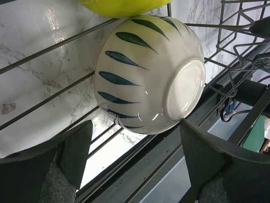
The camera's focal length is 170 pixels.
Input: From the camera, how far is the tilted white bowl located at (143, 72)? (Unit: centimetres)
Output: 11.2 cm
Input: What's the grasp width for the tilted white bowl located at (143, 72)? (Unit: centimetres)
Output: 9.5 cm
